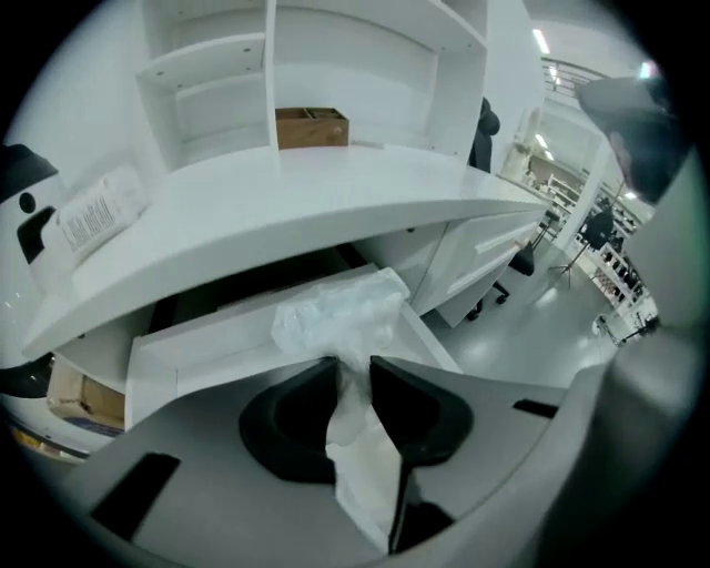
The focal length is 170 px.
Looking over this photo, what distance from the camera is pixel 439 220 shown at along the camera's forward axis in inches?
3.54

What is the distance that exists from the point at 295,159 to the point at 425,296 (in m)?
0.223

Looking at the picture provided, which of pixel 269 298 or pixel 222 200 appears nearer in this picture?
pixel 222 200

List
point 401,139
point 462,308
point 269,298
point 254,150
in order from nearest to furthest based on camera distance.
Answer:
point 269,298 → point 254,150 → point 401,139 → point 462,308

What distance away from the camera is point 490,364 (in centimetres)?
70.1

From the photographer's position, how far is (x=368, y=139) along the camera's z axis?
1.678 feet

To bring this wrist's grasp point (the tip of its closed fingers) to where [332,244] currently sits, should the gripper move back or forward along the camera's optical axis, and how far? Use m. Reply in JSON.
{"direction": "back", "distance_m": 0.042}

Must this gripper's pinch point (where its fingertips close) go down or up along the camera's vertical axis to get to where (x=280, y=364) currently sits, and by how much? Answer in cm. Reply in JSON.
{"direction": "down", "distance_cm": 5.1}

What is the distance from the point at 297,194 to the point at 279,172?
66 mm

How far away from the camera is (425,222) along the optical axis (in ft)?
0.280

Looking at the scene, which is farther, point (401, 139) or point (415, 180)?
point (401, 139)

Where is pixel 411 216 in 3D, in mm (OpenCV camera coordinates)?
(29, -32, 78)

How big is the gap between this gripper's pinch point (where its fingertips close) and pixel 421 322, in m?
0.082

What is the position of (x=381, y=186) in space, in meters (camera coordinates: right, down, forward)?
(0.016, -0.053, 0.086)

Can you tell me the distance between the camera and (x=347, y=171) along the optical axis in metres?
0.113

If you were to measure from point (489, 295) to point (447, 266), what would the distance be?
1.246 meters

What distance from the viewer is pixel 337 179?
3.66 inches

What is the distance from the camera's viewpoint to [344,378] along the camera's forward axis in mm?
98

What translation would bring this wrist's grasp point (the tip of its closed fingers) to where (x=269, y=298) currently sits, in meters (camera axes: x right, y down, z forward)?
(-0.098, -0.034, 0.059)

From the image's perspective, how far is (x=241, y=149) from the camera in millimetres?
351

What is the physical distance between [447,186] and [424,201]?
57 mm

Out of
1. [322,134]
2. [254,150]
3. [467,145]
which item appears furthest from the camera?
[467,145]

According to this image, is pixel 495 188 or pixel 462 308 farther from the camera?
pixel 462 308

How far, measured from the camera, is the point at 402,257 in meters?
0.181

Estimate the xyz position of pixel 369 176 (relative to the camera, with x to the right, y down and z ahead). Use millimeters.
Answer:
(12, -70, 102)

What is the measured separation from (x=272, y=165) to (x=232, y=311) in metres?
0.154

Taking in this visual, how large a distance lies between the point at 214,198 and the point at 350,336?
0.118 meters
